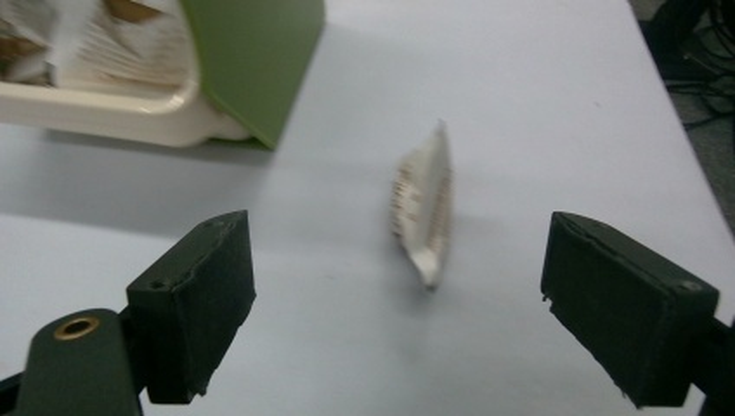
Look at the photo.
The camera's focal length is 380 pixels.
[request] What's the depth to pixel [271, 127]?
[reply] 7.4 inches.
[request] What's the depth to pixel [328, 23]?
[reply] 10.1 inches.
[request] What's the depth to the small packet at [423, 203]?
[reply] 5.7 inches.
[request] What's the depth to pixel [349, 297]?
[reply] 6.1 inches.
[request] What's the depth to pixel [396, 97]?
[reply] 8.5 inches.
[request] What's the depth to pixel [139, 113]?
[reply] 4.9 inches.
